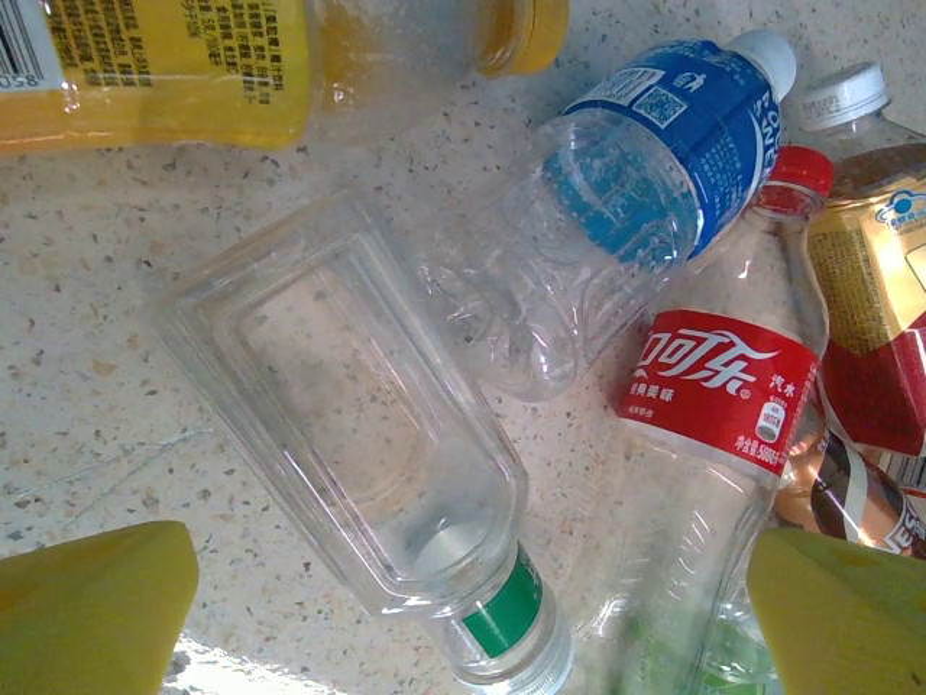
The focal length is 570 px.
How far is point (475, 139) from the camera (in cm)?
19.4
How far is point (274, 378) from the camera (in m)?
0.169
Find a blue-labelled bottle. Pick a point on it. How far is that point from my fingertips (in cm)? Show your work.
Where the fingertips would meet: at (470, 553), depth ≈ 9.3 cm
Blue-labelled bottle: at (538, 268), depth ≈ 14.4 cm
Ahead = object depth − fingertip depth = 14.4 − 9.3 = 5.1 cm
Right of the fingertips ≈ 1.8 cm
Down from the fingertips ≈ -5.4 cm
Distance = √(ahead² + right² + down²) = √(5.1² + 1.8² + (-5.4)²) = 7.6 cm
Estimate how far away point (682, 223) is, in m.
0.162
